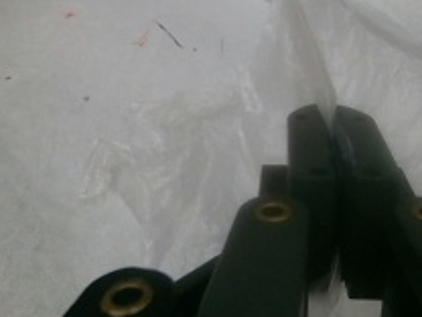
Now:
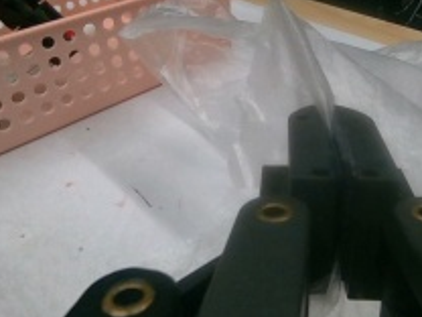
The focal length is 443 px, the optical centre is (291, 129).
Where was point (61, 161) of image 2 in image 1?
out of view
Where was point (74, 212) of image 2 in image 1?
[76, 50]
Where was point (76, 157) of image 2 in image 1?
out of view
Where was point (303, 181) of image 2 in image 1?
on the gripper
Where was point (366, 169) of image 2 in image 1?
on the gripper
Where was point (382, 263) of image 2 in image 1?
on the gripper
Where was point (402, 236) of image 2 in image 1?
on the gripper
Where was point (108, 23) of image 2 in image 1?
out of view
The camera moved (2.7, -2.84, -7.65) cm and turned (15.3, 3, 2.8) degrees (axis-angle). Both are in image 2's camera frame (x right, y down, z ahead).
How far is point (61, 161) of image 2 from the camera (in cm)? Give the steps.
Match in image 1: out of view, so can't triangulate
Estimated depth ≈ 30.3 cm
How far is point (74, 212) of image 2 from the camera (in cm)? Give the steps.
Match in image 1: (76, 50)
Lens distortion: small
Corrected for the turn = (76, 50) rotated by (-15.3, -3, -2.8) degrees = (48, 180)
Shift in y = 180 − 212 = -32 px
Pixels from centre = 180 − 129 = 51 px
Depth = (focal length × move down − pixels from centre × move ahead) / shift = (443 × (-2.84) − 51 × (-7.65)) / (-32) = (-1258.12 − (-390.15)) / (-32) = -867.97 / (-32) = 27.1 cm
